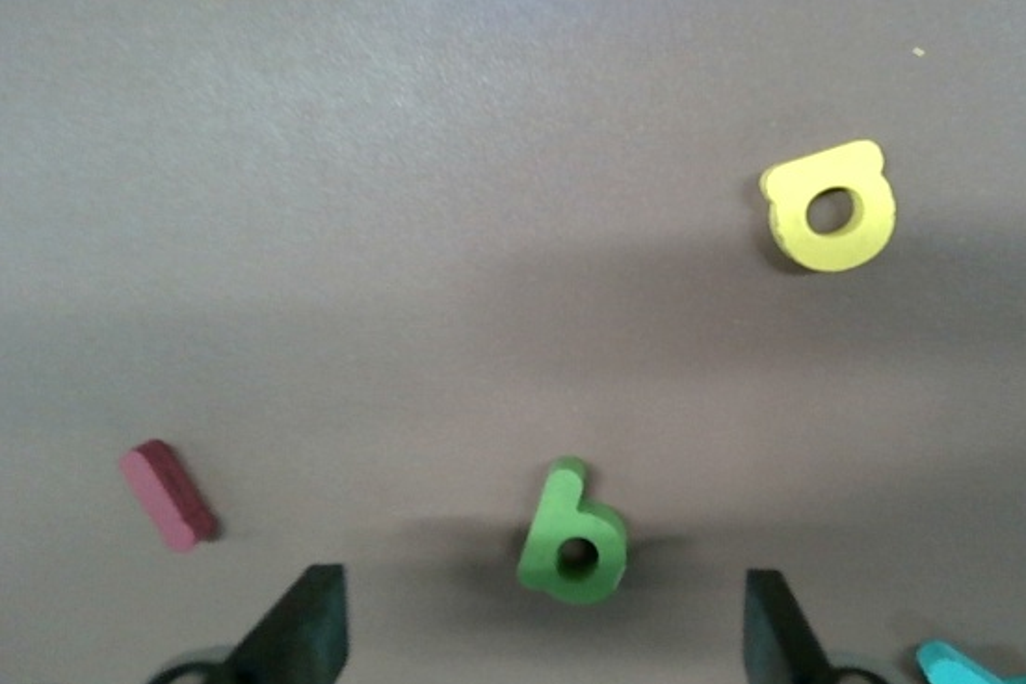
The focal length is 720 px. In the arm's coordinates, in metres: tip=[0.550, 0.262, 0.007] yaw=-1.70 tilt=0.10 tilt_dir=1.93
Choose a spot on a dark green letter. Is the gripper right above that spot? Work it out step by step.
Dark green letter: pixel (573, 536)
Spot straight below the gripper: (556, 575)
Error right in the picture ≈ 0.005 m
Error up in the picture ≈ 0.010 m
Picture right, in the arm's axes = (cos(yaw), sin(yaw)) = (cos(-1.70), sin(-1.70)) = (-0.129, -0.992)
Picture up, in the arm's axes = (-sin(yaw), cos(yaw)) = (0.992, -0.129)
Move = error right × picture right + error up × picture up = 0.005 × (-0.129, -0.992) + 0.010 × (0.992, -0.129) = (0.009, -0.006) m
New position = tip + move = (0.550, 0.262) + (0.009, -0.006) = (0.559, 0.256) m
Length of the move = √(0.009² + (-0.006)²) = 0.011 m
Lined up (within 0.02 m)? 0.011 < 0.02, so yes
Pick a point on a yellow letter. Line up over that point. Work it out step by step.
Yellow letter: pixel (831, 209)
Spot straight below the gripper: (556, 575)
Error right in the picture ≈ 0.063 m
Error up in the picture ≈ 0.085 m
Picture right, in the arm's axes = (cos(yaw), sin(yaw)) = (cos(-1.70), sin(-1.70)) = (-0.129, -0.992)
Picture up, in the arm's axes = (-sin(yaw), cos(yaw)) = (0.992, -0.129)
Move = error right × picture right + error up × picture up = 0.063 × (-0.129, -0.992) + 0.085 × (0.992, -0.129) = (0.076, -0.073) m
New position = tip + move = (0.550, 0.262) + (0.076, -0.073) = (0.626, 0.189) m
Length of the move = √(0.076² + (-0.073)²) = 0.105 m
Lined up before the move (within 0.02 m)? 0.105 ≥ 0.02, so no
